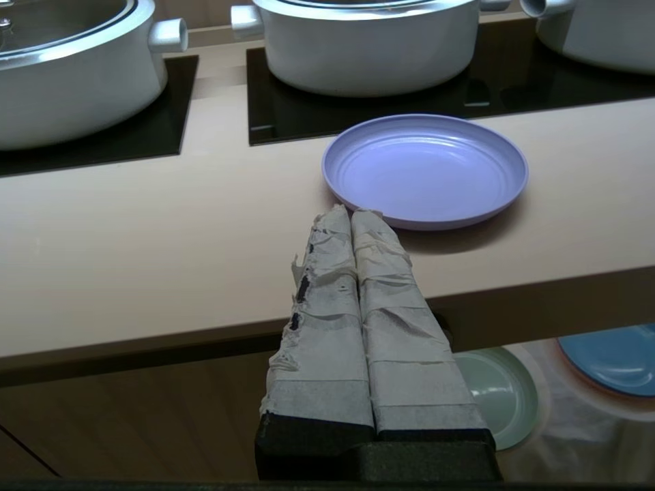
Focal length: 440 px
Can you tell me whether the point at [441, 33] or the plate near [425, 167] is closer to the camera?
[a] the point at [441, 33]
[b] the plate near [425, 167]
[b]
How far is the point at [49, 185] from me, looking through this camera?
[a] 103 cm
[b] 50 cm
[b]
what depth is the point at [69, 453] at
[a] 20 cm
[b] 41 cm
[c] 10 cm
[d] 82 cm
[b]
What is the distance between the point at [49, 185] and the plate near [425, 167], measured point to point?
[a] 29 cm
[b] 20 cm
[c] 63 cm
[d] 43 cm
[d]
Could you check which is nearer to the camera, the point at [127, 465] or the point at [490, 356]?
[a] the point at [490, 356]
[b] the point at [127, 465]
[b]
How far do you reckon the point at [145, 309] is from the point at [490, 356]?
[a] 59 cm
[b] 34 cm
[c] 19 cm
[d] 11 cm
[a]
